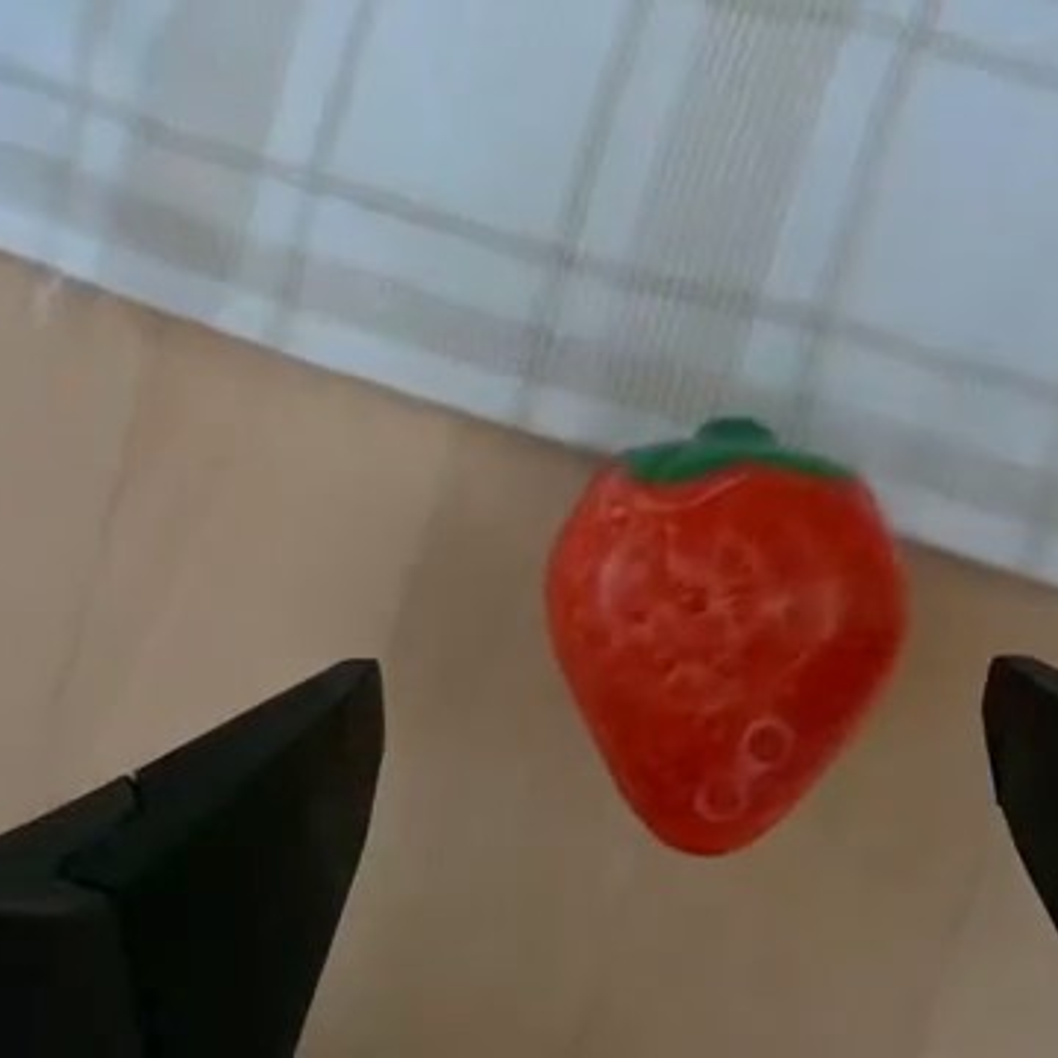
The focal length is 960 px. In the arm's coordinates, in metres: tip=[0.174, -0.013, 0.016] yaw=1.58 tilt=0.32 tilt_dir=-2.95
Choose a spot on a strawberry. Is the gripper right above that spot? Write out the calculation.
Strawberry: pixel (721, 674)
Where the gripper would land: (660, 705)
Offset right in the image ≈ 0.006 m
Offset up in the image ≈ 0.006 m
Image right, in the arm's axes = (cos(yaw), sin(yaw)) = (cos(1.58), sin(1.58)) = (-0.009, 1.000)
Image up, in the arm's axes = (-sin(yaw), cos(yaw)) = (-1.000, -0.009)
Move = offset right × image right + offset up × image up = 0.006 × (-0.009, 1.000) + 0.006 × (-1.000, -0.009) = (-0.006, 0.006) m
Target = tip + move = (0.174, -0.013) + (-0.006, 0.006) = (0.168, -0.007) m
Length of the move = √((-0.006)² + 0.006²) = 0.008 m
Lined up (within 0.02 m)? 0.008 < 0.02, so yes
